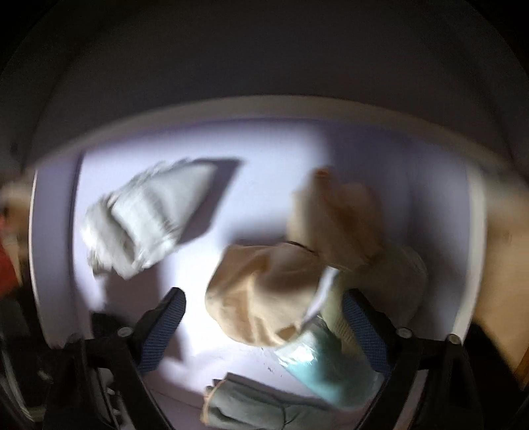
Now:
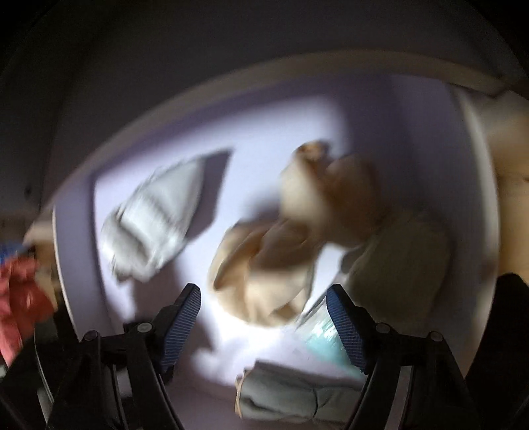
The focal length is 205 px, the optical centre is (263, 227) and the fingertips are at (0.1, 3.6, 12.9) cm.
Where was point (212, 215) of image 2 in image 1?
[208, 224]
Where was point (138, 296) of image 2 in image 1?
[111, 289]
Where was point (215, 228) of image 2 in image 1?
[209, 237]
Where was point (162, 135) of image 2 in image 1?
[170, 129]
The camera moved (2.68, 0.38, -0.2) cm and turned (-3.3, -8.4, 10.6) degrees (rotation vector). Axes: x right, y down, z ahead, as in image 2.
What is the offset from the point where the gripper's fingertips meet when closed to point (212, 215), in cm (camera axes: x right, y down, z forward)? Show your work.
Match in image 1: (208, 224)
Lens distortion: small
Without the rotation = (208, 224) rotated by (3.3, 8.4, -10.6) degrees = (238, 220)
Disparity in x = 238 - 212 = 26 px
Pixels from centre = 238 - 263 = -25 px
Depth = (focal length * move right - pixels from centre * move ahead) / disparity = (205 * 2.68 - (-25) * (-0.2)) / 26 = (549.4 - 5) / 26 = 544.4 / 26 = 20.9 cm
Right of the camera ~ -5.4 cm
Down from the camera ~ -1.2 cm
From the fingertips = (right, down, depth) - fingertips = (-5.4, -1.2, 20.9) - (0.1, 3.6, 12.9) = (-5.5, -4.8, 8.0) cm
Is that point where the fingertips would close? no
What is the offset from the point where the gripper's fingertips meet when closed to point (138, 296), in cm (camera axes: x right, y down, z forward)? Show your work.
Match in image 1: (111, 289)
Lens distortion: too large to triangulate
Estimated depth ~ 25.3 cm
Right of the camera ~ -18.8 cm
Down from the camera ~ 10.4 cm
From the fingertips = (right, down, depth) - fingertips = (-18.8, 10.4, 25.3) - (0.1, 3.6, 12.9) = (-18.9, 6.8, 12.4) cm
Is that point where the fingertips would close? no
